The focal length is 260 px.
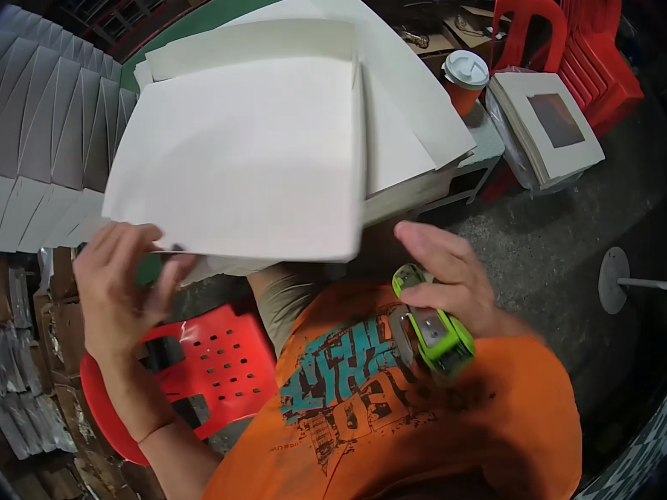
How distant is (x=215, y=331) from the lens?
0.76 metres

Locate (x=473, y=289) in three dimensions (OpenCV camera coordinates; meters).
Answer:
(0.103, 0.029, 0.173)

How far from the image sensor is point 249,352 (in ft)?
2.42

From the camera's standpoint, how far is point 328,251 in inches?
7.44

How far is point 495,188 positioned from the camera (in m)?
1.00

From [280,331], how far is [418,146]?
49.9cm

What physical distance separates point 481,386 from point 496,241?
101.0cm

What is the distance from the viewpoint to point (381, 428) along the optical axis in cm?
19.4

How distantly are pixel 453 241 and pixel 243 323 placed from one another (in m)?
0.70

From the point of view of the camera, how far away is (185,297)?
1211mm

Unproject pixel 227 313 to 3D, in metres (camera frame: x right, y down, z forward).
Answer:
(-0.326, 0.199, 0.748)

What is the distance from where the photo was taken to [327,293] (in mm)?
528

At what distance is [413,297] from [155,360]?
140.2cm

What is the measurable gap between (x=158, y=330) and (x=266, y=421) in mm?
688

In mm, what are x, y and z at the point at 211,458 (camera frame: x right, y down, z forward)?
(-165, 289, 246)

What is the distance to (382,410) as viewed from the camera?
21.8 centimetres

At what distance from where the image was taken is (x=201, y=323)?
767 mm
